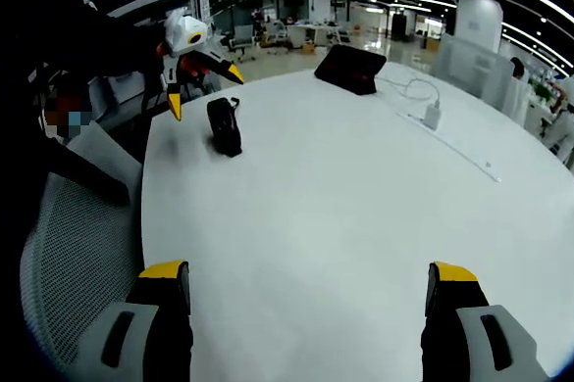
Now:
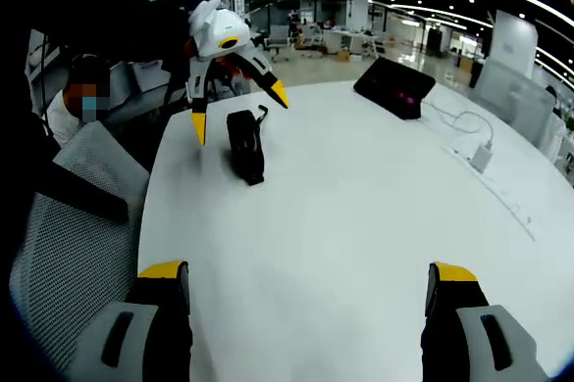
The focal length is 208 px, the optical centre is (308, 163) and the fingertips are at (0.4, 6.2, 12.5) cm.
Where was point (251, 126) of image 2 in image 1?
[227, 108]
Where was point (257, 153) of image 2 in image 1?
[234, 130]
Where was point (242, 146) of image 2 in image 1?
[222, 124]
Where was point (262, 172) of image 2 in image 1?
[239, 145]
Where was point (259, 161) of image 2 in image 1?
[237, 136]
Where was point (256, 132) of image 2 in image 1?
[232, 112]
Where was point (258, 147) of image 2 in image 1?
[234, 125]
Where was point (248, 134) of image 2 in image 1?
[226, 114]
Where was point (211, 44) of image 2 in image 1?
[182, 42]
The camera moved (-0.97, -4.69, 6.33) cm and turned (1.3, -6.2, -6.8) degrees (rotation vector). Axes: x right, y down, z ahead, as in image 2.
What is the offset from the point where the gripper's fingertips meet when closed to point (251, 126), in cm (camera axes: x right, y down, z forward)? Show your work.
Match in image 1: (227, 108)
Lens distortion: too large to triangulate
Depth by eye ≈ 29.5 cm
Right of the camera ≈ -8.3 cm
Down from the camera ≈ -5.3 cm
Offset = (right, down, depth) − fingertips = (-8.3, -5.3, 29.5) − (0.4, 6.2, 12.5) = (-8.7, -11.5, 17.0) cm
Between the fingers? no
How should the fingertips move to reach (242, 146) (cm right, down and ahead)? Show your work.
Match in image 1: (222, 124)
Lens distortion: too large to triangulate
Depth by eye ≈ 29.2 cm
Right of the camera ≈ -9.5 cm
Down from the camera ≈ -2.4 cm
Offset = (right, down, depth) − fingertips = (-9.5, -2.4, 29.2) − (0.4, 6.2, 12.5) = (-9.9, -8.6, 16.7) cm
Between the fingers? no
